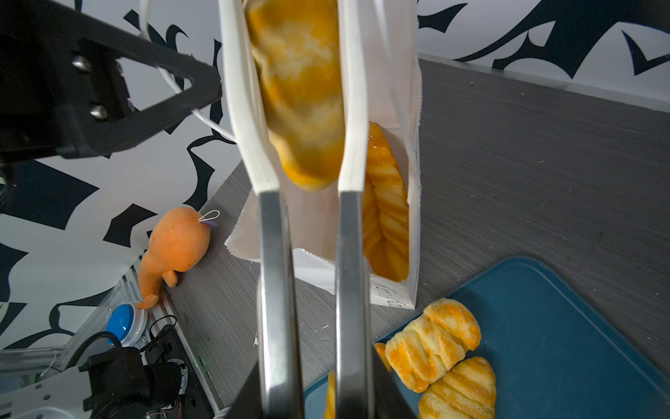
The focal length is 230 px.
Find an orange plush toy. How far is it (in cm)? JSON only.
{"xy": [180, 234], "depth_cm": 44.4}
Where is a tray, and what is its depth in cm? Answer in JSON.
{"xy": [571, 370], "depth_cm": 25.1}
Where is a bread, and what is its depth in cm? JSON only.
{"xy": [459, 396], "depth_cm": 24.8}
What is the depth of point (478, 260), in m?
0.323
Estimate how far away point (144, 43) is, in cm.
12.7
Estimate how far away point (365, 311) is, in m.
0.063
